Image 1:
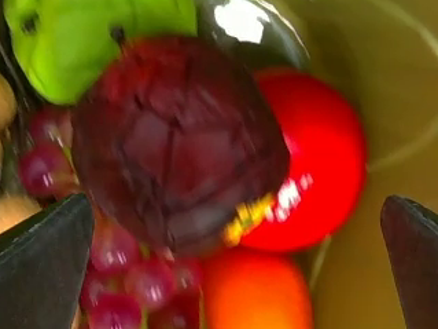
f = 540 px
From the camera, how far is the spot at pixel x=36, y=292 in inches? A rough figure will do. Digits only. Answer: 4
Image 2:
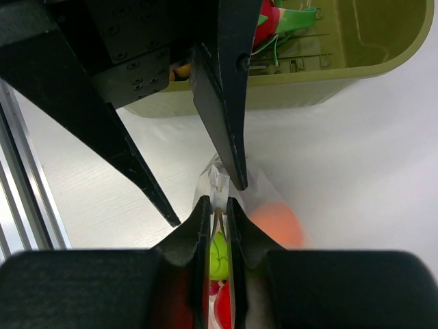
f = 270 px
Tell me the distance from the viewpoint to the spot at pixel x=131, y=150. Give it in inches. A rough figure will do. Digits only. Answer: 5
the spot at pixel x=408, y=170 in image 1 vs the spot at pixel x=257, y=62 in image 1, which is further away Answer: spot at pixel x=257, y=62 in image 1
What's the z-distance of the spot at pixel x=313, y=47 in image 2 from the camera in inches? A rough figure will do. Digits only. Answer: 16
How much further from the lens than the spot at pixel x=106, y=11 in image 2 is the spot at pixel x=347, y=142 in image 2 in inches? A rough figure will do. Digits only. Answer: 13
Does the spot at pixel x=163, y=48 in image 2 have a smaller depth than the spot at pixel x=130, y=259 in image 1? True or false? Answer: true
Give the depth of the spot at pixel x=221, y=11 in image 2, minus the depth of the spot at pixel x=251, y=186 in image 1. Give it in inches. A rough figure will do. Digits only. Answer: -2
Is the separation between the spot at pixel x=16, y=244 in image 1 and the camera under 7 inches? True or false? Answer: true
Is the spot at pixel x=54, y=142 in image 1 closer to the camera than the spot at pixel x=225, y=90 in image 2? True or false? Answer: false
